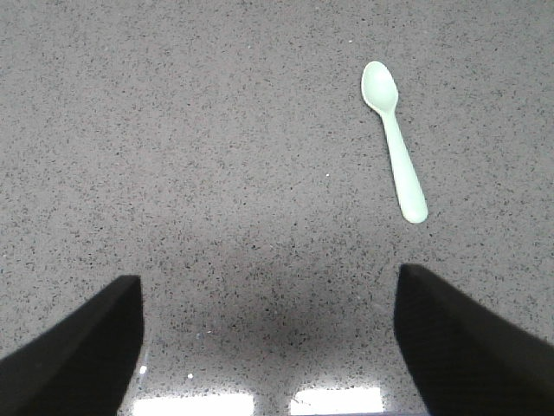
Along the direction of approach, how far does the spoon at [379, 91] lie ahead of the tips, in cm? -> Around 30.3 cm
You're trying to reach the spoon at [379, 91]. Move left or right? -> Right
How much up or down, in gripper terms, separates the jaws' aim from the spoon at [379, 91], in cm? -> Up: 0.9 cm
